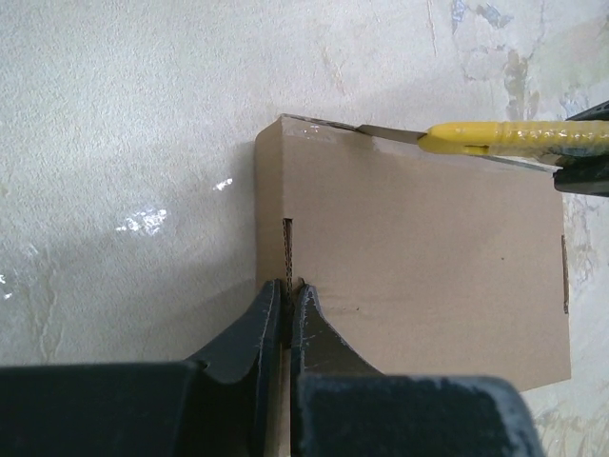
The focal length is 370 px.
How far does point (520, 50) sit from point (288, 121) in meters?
0.236

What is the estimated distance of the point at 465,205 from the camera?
199 mm

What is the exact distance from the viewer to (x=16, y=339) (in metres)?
0.127

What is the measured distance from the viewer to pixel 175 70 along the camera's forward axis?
0.158 metres

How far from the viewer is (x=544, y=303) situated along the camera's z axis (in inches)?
9.22

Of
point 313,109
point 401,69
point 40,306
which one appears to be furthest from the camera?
point 401,69

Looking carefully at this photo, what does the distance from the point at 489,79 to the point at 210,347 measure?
0.886 feet

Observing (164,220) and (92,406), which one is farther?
(164,220)

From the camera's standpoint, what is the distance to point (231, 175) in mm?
168

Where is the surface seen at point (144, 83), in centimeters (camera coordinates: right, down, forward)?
(-6.9, -6.1, 15.2)

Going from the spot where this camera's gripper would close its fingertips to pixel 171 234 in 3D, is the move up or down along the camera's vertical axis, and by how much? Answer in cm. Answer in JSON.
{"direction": "up", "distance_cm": 2.3}

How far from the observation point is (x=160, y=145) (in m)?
0.154

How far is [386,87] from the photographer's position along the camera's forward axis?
21.6 cm

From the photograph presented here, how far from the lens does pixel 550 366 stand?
23.4 cm

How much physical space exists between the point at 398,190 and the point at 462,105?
11.4 cm

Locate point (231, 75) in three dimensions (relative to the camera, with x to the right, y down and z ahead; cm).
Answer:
(-3.7, -7.2, 17.1)

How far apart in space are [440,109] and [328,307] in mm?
157

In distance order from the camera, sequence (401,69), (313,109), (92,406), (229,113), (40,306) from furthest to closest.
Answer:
(401,69)
(313,109)
(229,113)
(40,306)
(92,406)

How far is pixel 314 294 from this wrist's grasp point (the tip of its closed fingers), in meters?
0.018

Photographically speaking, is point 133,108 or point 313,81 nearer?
point 133,108

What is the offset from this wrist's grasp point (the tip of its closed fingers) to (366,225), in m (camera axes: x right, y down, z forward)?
(0.033, -0.027, 0.017)

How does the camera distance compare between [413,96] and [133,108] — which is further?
[413,96]

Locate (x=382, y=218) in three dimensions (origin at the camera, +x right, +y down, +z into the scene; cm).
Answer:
(3.3, -0.6, 17.0)

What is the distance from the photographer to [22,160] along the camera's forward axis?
0.430 ft

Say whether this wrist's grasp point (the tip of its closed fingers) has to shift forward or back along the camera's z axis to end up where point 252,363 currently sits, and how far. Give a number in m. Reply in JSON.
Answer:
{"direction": "back", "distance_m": 0.074}

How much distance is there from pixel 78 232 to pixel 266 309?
82mm

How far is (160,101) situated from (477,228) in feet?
0.561
